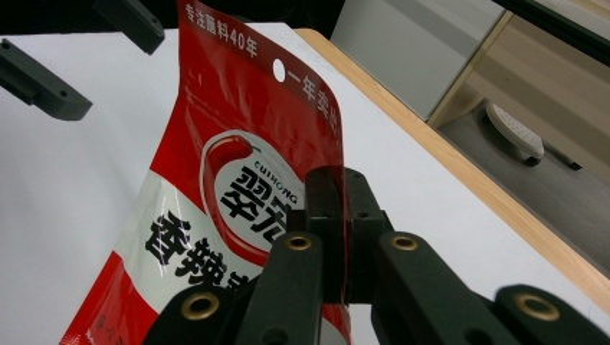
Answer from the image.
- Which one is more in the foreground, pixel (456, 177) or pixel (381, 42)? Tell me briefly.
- Pixel (456, 177).
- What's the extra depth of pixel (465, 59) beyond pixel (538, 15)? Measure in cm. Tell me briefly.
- Pixel (465, 59) sits 46.6 centimeters further back.
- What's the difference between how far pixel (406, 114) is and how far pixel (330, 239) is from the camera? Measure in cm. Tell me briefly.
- Looks like 43.4 centimeters.
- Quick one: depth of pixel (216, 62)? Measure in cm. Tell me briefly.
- Around 14.6 centimeters.
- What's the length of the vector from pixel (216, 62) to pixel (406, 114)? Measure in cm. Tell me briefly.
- Around 42.7 centimeters.
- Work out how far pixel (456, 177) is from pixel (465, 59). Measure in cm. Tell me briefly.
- roughly 107.2 centimeters
